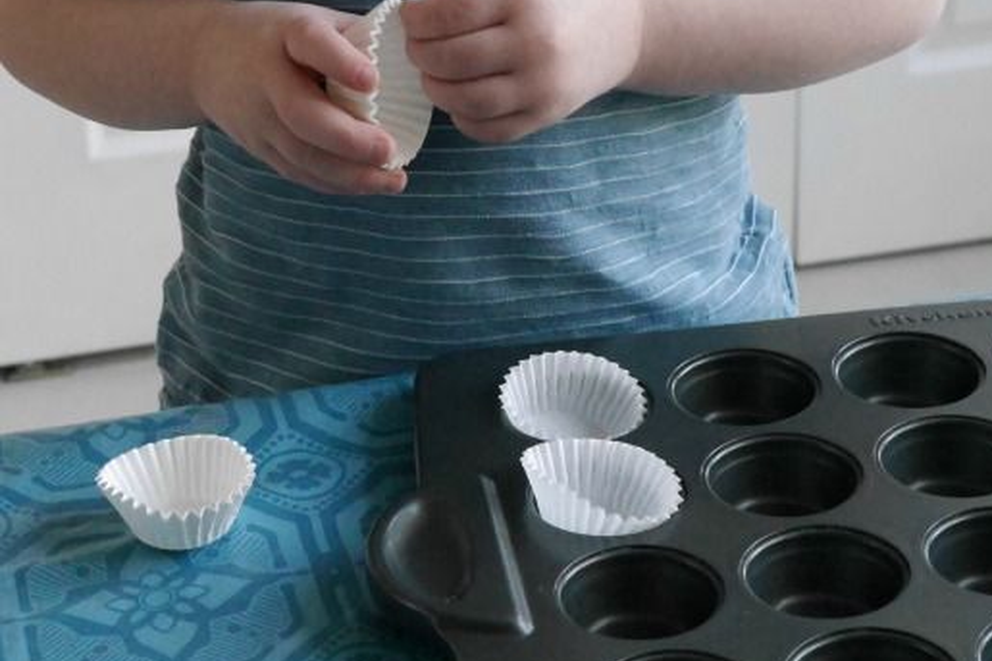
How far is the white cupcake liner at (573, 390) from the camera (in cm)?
64.5
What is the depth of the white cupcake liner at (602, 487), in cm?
59.6
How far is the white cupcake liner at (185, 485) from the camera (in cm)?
62.0
